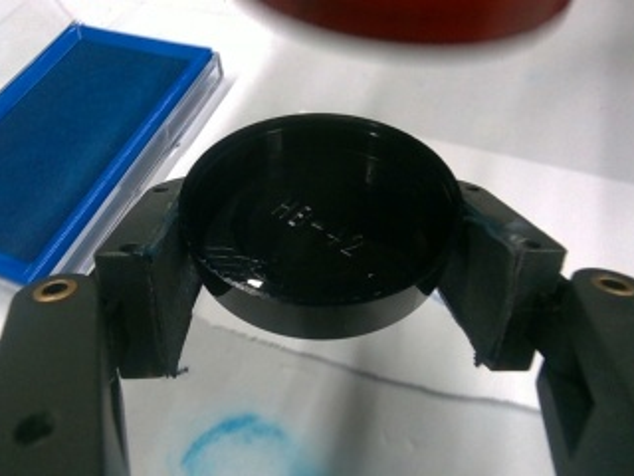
Tell me the distance between the camera and the round black cap at pixel (316, 238). Use inches. 3.5 inches.
Guess how far pixel (70, 131) is from the lens. Use inches. Maybe 7.0 inches.
Give the depth of pixel (64, 203) relative to the camera. Use inches. The camera is 6.2 inches from pixel (64, 203).
how far is pixel (341, 96) from the round black cap at pixel (316, 238) in real life
Use inches. Estimated: 5.4 inches.
Depth check: which is nearer the camera, pixel (341, 96) or pixel (539, 334)? pixel (539, 334)
What is the depth value of pixel (553, 84)? Use inches. Looks like 8.1 inches.
Work out how far pixel (539, 334) is from pixel (64, 203). Use inches. My estimate is 6.3 inches.
Depth of pixel (436, 114) from the viewer? Use inches. About 7.8 inches.
